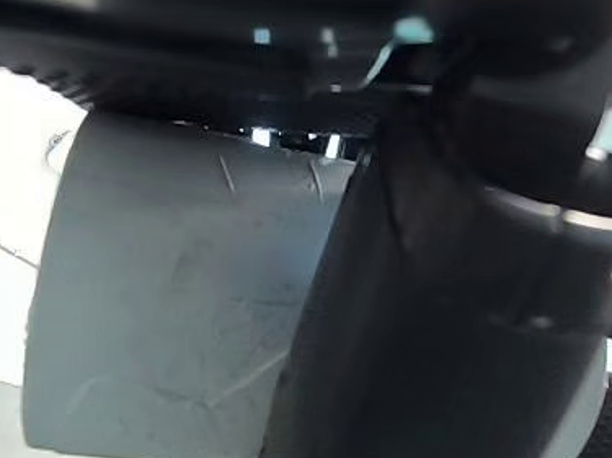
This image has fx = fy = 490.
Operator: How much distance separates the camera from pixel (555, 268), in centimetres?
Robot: 5.3 centimetres
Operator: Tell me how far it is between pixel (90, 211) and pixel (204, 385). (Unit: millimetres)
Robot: 34 millimetres
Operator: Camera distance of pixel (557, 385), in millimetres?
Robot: 61 millimetres
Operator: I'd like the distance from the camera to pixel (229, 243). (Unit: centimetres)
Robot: 8.1 centimetres
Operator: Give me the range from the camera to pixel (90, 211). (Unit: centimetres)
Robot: 7.8 centimetres
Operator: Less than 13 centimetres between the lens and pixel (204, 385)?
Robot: yes
